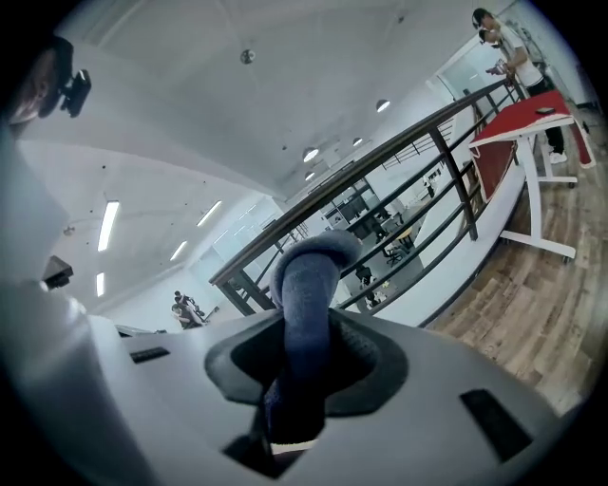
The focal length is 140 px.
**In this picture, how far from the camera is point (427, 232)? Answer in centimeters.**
210 centimeters

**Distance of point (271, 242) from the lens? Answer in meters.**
0.72 meters

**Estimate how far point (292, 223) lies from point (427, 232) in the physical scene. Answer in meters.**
2.63 meters

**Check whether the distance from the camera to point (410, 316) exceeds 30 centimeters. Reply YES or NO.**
YES

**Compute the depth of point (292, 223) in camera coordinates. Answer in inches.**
27 inches

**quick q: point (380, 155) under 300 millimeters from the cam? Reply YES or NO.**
NO

